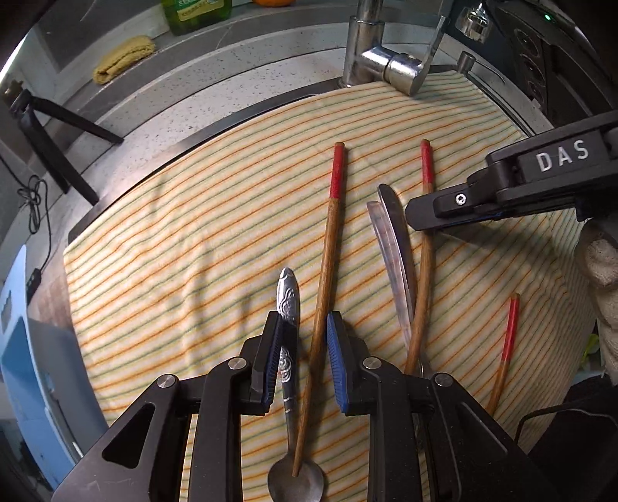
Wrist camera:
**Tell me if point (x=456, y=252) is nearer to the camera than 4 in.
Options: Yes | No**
No

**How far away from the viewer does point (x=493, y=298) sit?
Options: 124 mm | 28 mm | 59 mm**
124 mm

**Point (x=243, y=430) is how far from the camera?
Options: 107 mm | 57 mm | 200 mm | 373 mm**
107 mm

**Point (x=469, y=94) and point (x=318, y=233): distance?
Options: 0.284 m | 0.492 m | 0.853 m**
0.284 m

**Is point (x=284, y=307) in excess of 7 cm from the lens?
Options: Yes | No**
Yes

